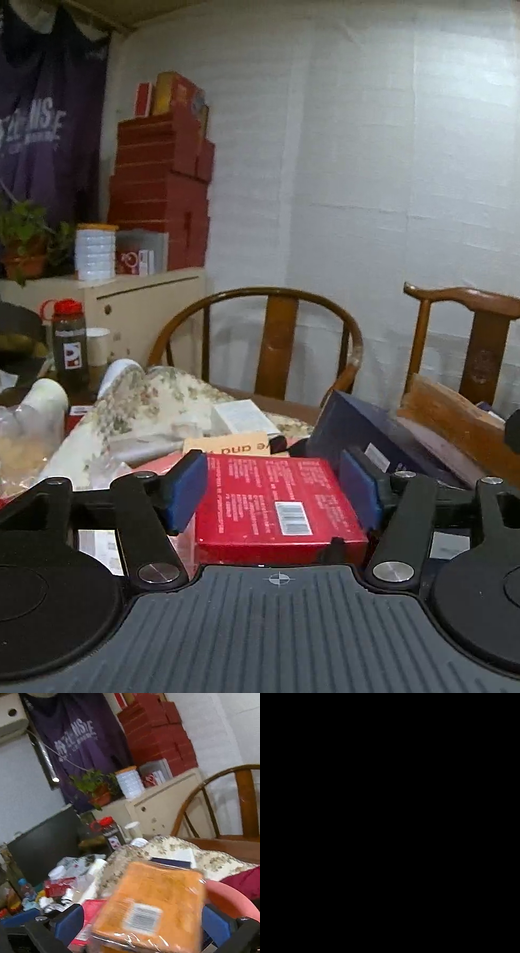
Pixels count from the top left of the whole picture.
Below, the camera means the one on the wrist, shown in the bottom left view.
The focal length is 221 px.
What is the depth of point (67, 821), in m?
1.26
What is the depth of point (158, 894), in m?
0.13
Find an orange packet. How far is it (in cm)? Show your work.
Location: (152, 914)
Endpoints: (100, 911), (201, 921)
Apparent size = sqrt((201 - 100)^2 + (921 - 911)^2) = 101 px
True size ≈ 5.5 cm
Distance from the camera = focal length * true size / apparent size = 221 * 5.5 / 101 = 12.0 cm
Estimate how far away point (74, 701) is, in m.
1.36
